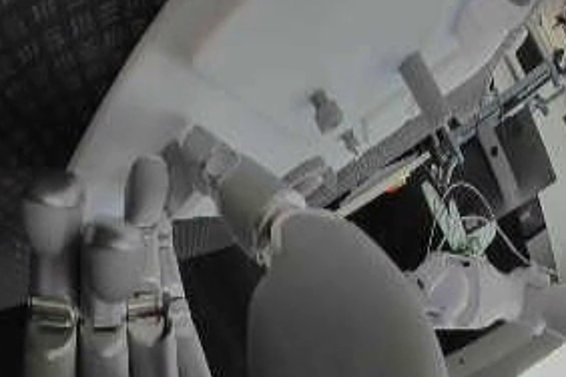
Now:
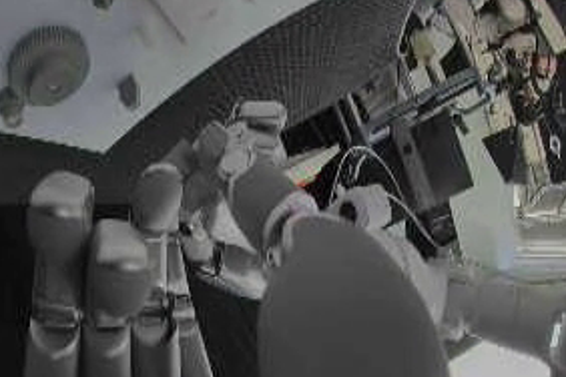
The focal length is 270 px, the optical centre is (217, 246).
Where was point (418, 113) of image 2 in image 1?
[501, 112]
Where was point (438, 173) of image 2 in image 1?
[524, 171]
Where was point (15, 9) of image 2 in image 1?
[304, 152]
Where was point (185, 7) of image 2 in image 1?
[379, 131]
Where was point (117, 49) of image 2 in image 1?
[333, 155]
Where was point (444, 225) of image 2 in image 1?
[532, 214]
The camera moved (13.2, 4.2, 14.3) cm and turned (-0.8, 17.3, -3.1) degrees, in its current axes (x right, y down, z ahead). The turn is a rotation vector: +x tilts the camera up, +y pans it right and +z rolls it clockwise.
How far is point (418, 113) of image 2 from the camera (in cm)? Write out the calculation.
Same point in image 1: (501, 112)
Lens distortion: too large to triangulate
Depth: about 96.3 cm
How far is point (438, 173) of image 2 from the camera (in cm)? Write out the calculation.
Same point in image 1: (524, 171)
Lens distortion: too large to triangulate
Depth: about 90.2 cm
